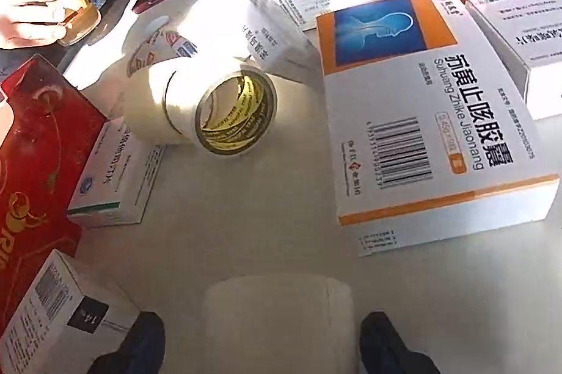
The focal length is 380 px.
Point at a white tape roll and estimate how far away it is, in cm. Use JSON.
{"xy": [280, 334], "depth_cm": 9.2}
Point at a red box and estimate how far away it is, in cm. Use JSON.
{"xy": [20, 176], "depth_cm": 17.6}
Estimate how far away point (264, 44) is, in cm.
17.5
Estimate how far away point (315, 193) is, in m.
0.16
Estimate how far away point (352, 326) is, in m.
0.10
